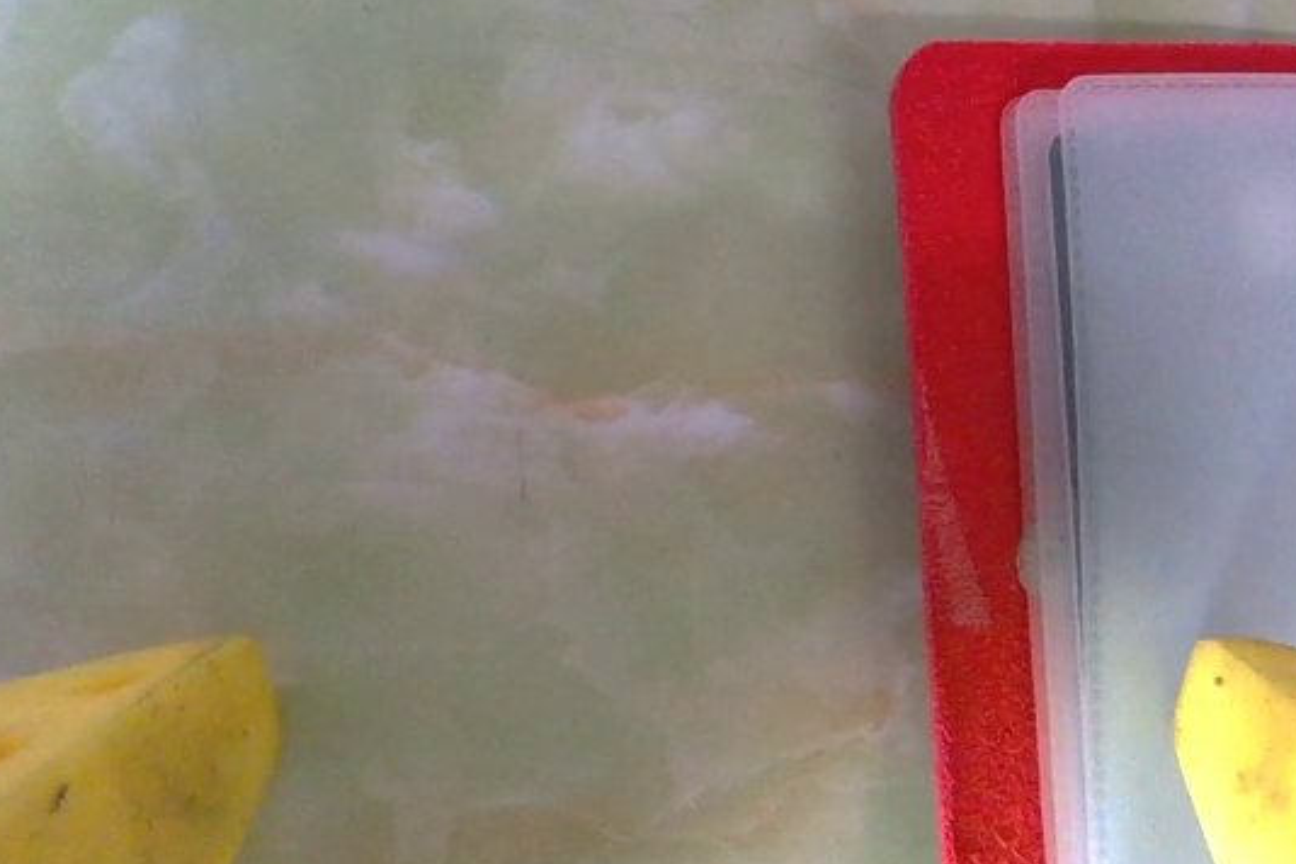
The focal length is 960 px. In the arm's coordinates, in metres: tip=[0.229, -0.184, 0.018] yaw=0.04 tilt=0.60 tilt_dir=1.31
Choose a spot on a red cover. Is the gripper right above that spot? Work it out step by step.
Red cover: at (955, 93)
Spot straight below the gripper: (706, 611)
Error right in the image ≈ 0.024 m
Error up in the image ≈ 0.055 m
Image right, in the arm's axes = (cos(yaw), sin(yaw)) = (cos(0.04), sin(0.04)) = (0.999, 0.040)
Image up, in the arm's axes = (-sin(yaw), cos(yaw)) = (-0.040, 0.999)
Move = error right * image right + error up * image up = 0.024 * (0.999, 0.040) + 0.055 * (-0.040, 0.999) = (0.022, 0.056) m
Target = tip + move = (0.229, -0.184) + (0.022, 0.056) = (0.251, -0.128) m
Distance to move = sqrt(0.022^2 + 0.056^2) = 0.060 m
Lined up (within 0.02 m)? 0.060 >= 0.02, so no
